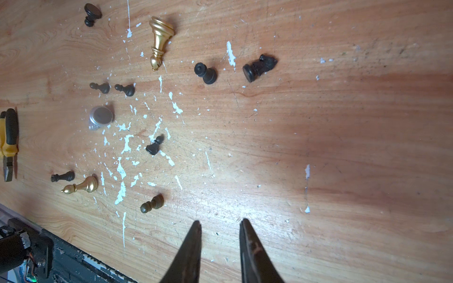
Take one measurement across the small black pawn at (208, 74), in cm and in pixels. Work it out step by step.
True span ~ 2.7 cm
Edges: (196, 63), (215, 81)
Span in the image = sqrt((215 - 196)**2 + (81 - 63)**2) = 26 px
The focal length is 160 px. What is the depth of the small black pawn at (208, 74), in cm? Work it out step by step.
Distance from the camera = focal length * true span / span in the image = 160 * 2.7 / 26 = 16.6 cm
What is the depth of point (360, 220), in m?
0.134
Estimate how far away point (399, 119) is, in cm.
12.6
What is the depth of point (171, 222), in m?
0.210
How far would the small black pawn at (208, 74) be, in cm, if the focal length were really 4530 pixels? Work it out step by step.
Distance from the camera = focal length * true span / span in the image = 4530 * 2.7 / 26 = 470.4 cm
